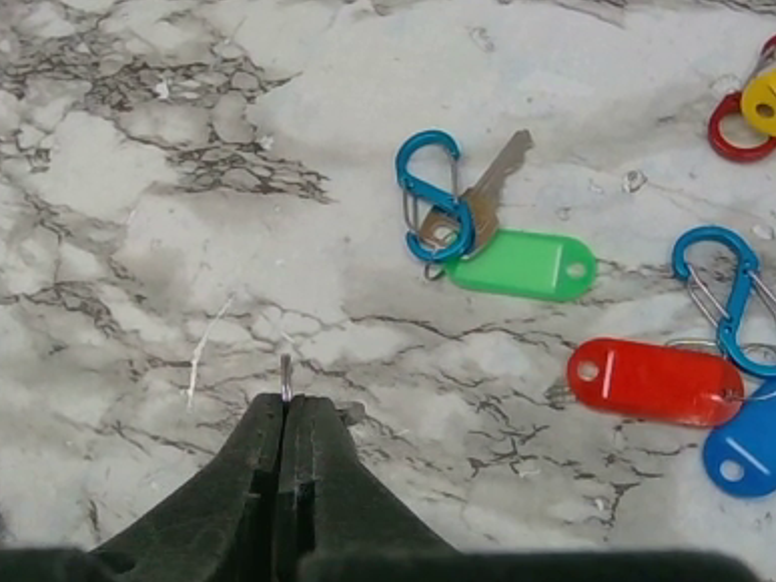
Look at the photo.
Input: If this photo were printed on thin paper and held up to a light, would the green tag at (520, 263) look to the left or right of the blue clip at (726, 314) when seen from the back?
a) left
b) right
Output: b) right
Input: If you scanned the image starting at its left edge, which would you reach last, the blue clip at (726, 314) or the green tag at (520, 263)?
a) the green tag
b) the blue clip
Output: b) the blue clip
